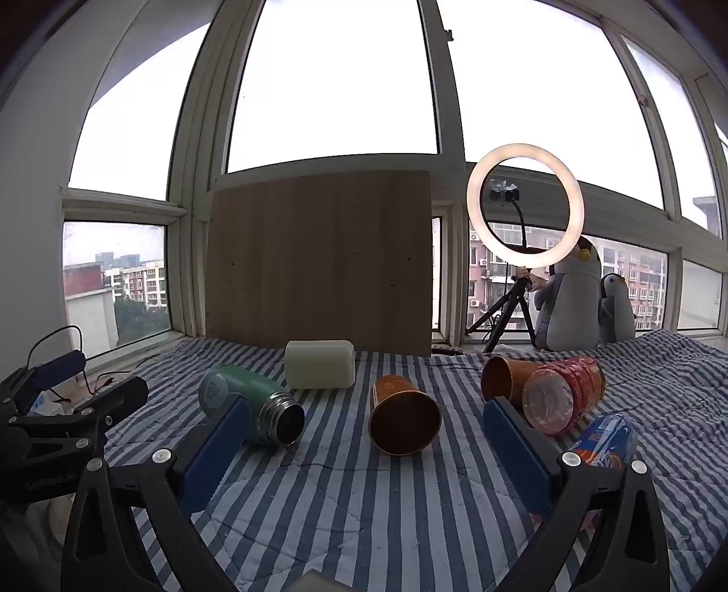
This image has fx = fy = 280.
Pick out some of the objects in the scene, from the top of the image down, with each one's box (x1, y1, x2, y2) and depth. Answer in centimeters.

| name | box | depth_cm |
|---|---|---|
| ring light | [467, 143, 584, 269] | 48.3 |
| brown wooden board | [205, 171, 433, 356] | 58.2 |
| black tripod | [465, 189, 545, 353] | 53.5 |
| penguin plush toy | [534, 236, 602, 351] | 52.3 |
| brown paper cup | [481, 356, 544, 408] | 34.4 |
| green thermos bottle | [198, 365, 305, 446] | 24.6 |
| brown paper cup | [369, 375, 441, 456] | 28.2 |

